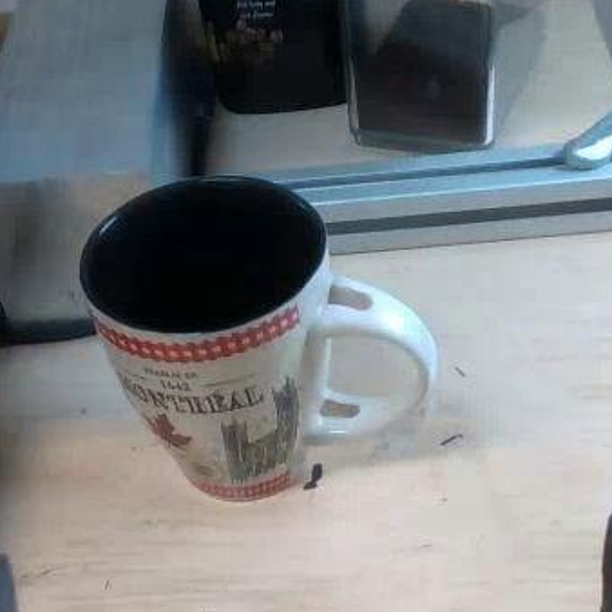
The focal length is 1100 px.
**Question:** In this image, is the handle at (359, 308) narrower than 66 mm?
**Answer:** Yes

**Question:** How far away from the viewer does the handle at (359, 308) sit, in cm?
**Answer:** Roughly 36.5 cm

